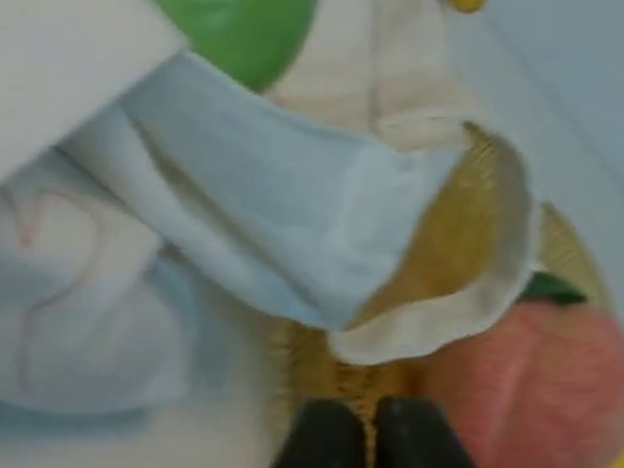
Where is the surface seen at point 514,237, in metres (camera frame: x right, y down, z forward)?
(0.059, 0.001, 0.342)

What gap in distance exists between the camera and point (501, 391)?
1.219 feet

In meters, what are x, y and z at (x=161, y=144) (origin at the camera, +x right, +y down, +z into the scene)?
(-0.030, -0.018, 0.240)

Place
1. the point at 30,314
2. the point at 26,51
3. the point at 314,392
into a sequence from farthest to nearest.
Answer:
1. the point at 314,392
2. the point at 30,314
3. the point at 26,51

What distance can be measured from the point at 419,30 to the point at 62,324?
162 millimetres

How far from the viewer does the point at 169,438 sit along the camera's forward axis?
319mm

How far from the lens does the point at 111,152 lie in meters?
0.231

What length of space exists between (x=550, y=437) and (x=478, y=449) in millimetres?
22

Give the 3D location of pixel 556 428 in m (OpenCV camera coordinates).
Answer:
(0.076, 0.060, 0.365)

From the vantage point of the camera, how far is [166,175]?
0.243 m

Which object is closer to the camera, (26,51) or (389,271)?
(26,51)

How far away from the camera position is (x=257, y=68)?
25.5cm

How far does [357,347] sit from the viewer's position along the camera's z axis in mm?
338

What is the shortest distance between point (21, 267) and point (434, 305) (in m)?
0.156

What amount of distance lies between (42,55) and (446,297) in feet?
0.606

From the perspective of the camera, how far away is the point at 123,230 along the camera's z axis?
0.776 feet

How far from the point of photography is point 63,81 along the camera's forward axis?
19.2cm

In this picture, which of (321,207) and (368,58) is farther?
(368,58)

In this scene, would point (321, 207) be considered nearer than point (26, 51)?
No

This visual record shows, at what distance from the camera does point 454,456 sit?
100 mm

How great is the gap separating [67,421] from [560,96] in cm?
44.8

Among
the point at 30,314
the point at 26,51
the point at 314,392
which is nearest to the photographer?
the point at 26,51

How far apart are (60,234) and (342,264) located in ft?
0.227
